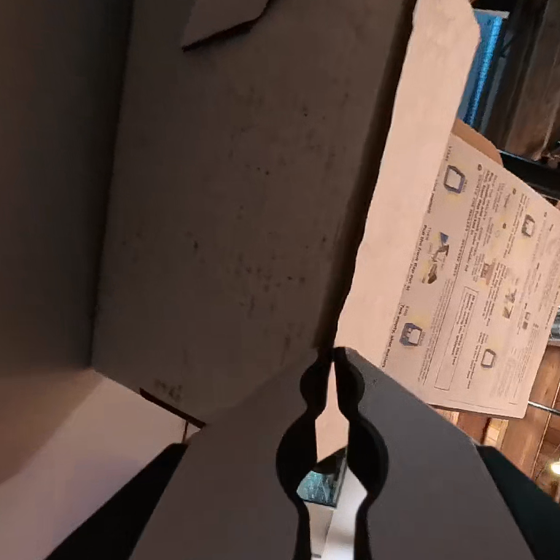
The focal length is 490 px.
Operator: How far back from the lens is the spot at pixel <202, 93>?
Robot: 173 mm
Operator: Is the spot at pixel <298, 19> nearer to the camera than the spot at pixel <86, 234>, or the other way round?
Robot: the spot at pixel <298, 19>
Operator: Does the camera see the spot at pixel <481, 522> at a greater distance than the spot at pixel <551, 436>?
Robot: no
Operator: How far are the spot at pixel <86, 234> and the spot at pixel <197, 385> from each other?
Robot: 68 mm
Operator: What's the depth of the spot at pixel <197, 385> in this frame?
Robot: 167 mm
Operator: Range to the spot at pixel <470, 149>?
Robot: 581 mm
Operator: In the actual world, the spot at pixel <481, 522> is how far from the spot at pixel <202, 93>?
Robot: 149 mm
